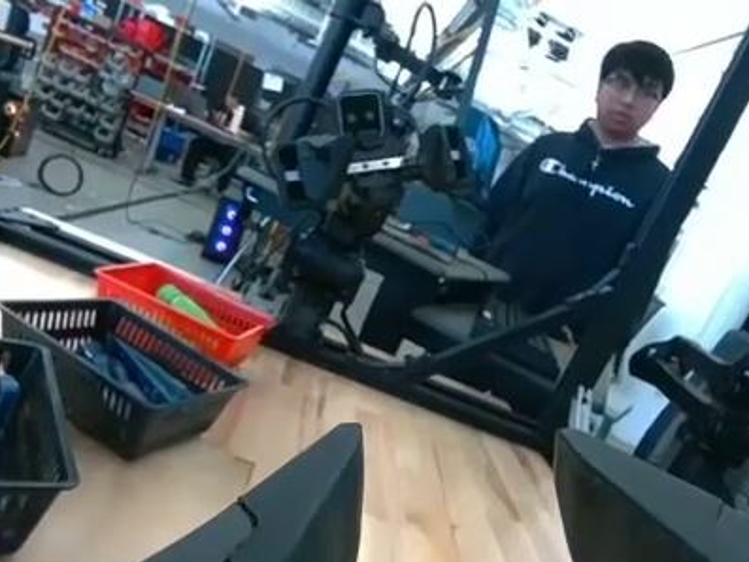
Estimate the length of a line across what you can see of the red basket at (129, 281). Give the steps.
Physical size ≈ 18.8 cm
Edges: (114, 266), (258, 345)
Size in the image = √((258 - 114)² + (345 - 266)²) = 164 px
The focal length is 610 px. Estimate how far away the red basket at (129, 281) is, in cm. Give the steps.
Depth = focal length · physical size / size in the image = 610 · 18.8 / 164 = 69.9 cm
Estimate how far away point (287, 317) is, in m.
0.856
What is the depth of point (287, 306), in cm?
85.0
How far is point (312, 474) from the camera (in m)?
0.085
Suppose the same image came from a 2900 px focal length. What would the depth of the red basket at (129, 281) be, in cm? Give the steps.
Depth = focal length · physical size / size in the image = 2900 · 18.8 / 164 = 332.4 cm
